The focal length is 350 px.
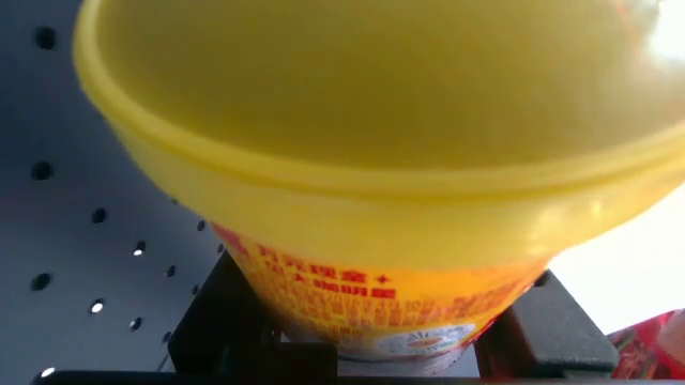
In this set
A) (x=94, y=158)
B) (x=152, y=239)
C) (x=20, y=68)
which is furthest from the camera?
(x=152, y=239)

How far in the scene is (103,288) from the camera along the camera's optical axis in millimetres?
132

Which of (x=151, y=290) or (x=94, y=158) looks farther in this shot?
(x=151, y=290)

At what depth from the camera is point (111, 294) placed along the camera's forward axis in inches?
5.39

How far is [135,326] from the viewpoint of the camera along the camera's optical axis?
6.07 inches

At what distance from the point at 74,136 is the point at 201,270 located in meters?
0.098

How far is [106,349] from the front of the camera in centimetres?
14.2

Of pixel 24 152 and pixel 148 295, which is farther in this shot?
pixel 148 295

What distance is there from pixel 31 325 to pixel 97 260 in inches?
1.02

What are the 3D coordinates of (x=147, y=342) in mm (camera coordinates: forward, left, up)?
(163, 90, -67)

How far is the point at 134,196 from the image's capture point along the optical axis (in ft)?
0.442

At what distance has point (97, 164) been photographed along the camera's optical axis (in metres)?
0.117

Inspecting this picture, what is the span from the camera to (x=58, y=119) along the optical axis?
101 mm

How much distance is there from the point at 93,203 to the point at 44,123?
1.23 inches

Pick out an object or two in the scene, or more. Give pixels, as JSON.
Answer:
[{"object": "held can", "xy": [374, 160]}]

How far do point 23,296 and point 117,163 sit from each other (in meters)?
0.049

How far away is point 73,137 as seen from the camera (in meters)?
0.107

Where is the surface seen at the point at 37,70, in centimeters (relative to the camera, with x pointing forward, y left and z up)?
(9.3, 8.1, 3.4)
